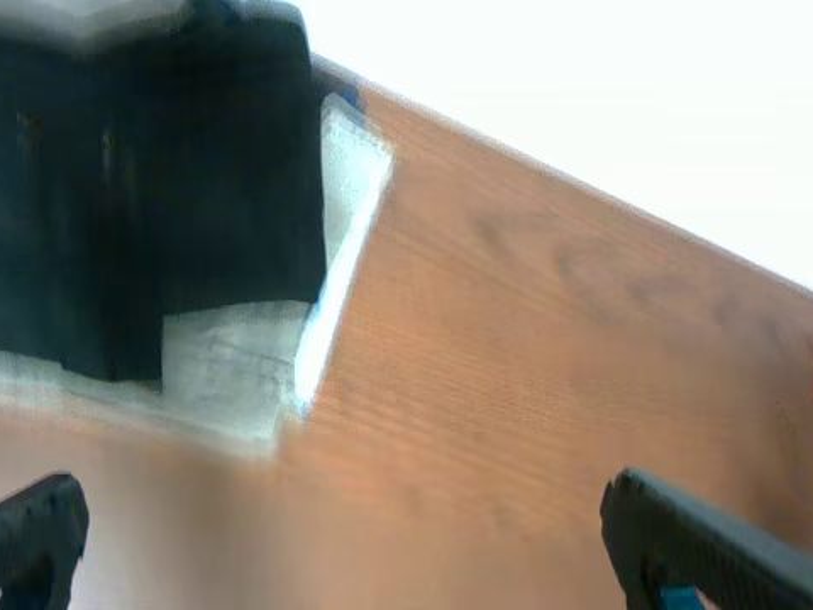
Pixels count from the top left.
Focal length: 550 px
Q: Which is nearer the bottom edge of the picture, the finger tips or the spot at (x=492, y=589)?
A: The spot at (x=492, y=589).
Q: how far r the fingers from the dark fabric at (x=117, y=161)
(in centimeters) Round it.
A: 24 centimeters.
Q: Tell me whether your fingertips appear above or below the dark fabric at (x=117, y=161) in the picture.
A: Below.
